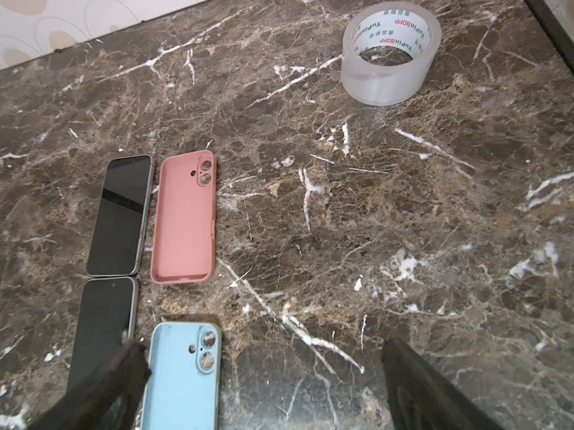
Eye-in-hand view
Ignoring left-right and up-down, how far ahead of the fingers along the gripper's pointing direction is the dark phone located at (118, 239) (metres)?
0.203 metres or so.
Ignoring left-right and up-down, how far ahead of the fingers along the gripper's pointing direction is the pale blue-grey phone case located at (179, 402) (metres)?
0.081 metres or so.
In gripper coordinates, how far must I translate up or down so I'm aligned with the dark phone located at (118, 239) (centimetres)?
The TCP, moving up or down in the tool frame to center on the dark phone located at (118, 239), needs to go 8.7 centimetres down.
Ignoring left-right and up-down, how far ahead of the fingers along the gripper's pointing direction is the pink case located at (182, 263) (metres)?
0.173 metres or so.
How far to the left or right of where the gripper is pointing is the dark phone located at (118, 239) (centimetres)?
For the dark phone located at (118, 239): 17.9 centimetres to the left.
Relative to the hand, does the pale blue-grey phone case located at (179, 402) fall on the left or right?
Left.
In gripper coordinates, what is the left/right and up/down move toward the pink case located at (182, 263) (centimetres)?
The in-plane displacement from the gripper axis to the pink case located at (182, 263) amounts to 9.3 centimetres to the left and 9.7 centimetres down.
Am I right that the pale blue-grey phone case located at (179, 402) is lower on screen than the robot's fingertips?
Yes.
